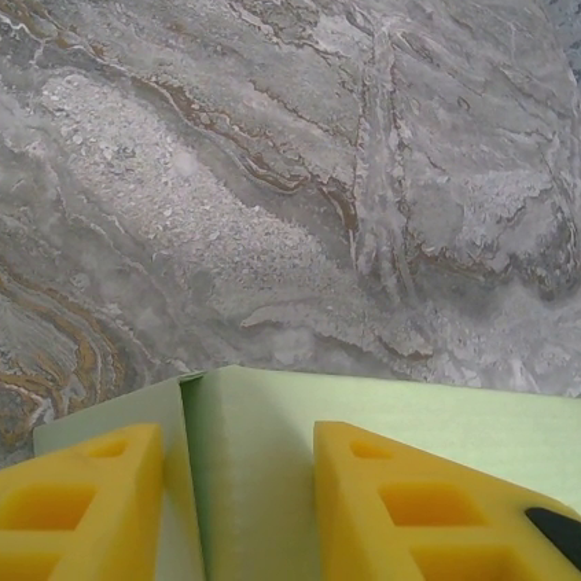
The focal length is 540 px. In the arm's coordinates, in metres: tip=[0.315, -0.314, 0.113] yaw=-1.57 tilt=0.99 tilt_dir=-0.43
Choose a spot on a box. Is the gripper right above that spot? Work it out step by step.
Box: at (261, 429)
Going straight down, the gripper lands at: (235, 455)
Offset right in the image: about 0.003 m
Offset up in the image: about 0.004 m
Image right, in the arm's axes = (cos(yaw), sin(yaw)) = (cos(-1.57), sin(-1.57)) = (0.001, -1.000)
Image up, in the arm's axes = (-sin(yaw), cos(yaw)) = (1.000, 0.001)
Move = offset right * image right + offset up * image up = 0.003 * (0.001, -1.000) + 0.004 * (1.000, 0.001) = (0.004, -0.003) m
Goal = tip + move = (0.315, -0.314) + (0.004, -0.003) = (0.319, -0.317) m
Distance to move = sqrt(0.004^2 + (-0.003)^2) = 0.005 m
Lined up (within 0.02 m)? 0.005 < 0.02, so yes
